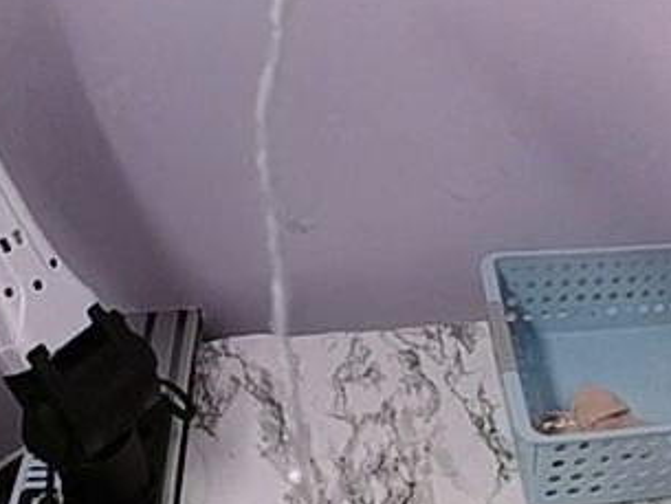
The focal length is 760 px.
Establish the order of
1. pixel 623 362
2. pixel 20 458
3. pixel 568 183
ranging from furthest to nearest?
pixel 568 183 → pixel 623 362 → pixel 20 458

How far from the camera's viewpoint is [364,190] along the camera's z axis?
0.645 metres

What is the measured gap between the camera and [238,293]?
27.26 inches

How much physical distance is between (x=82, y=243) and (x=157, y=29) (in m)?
0.209

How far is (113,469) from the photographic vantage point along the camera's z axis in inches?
18.33

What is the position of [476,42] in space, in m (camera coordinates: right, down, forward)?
(0.111, -0.165, 0.579)

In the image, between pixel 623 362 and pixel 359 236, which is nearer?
pixel 623 362

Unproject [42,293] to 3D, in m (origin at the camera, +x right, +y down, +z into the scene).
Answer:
(-0.169, 0.026, 0.417)

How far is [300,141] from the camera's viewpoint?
61.8 centimetres

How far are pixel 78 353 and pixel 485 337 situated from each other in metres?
0.360

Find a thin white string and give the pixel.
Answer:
[267,111]

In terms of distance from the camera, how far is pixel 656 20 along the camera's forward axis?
57.7 cm

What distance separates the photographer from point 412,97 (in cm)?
60.2

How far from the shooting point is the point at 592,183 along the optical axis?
2.148 feet

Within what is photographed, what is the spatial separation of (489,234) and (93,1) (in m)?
0.394

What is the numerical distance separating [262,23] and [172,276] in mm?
247

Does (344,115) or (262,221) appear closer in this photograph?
(344,115)

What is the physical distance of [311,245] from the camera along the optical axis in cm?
67.0
